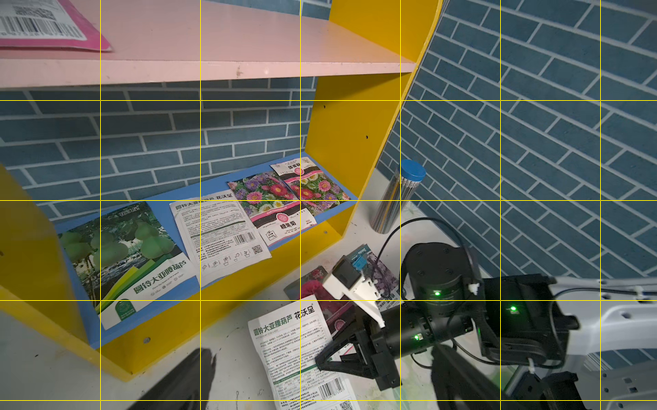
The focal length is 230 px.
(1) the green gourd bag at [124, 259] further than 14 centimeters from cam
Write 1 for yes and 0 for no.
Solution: 1
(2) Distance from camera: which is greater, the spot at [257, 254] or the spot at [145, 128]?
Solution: The spot at [145, 128] is more distant.
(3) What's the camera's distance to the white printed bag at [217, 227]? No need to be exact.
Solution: Roughly 39 centimeters from the viewpoint.
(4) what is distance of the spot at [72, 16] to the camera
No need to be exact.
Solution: Around 15 centimeters.
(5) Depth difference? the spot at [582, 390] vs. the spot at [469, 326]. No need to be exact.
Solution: 11 centimeters more distance.
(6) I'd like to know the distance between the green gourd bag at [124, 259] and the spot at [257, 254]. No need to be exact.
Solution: ~18 centimeters
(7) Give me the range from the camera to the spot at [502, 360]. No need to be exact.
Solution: Close to 24 centimeters.
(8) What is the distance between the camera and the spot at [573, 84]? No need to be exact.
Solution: Estimated at 49 centimeters.
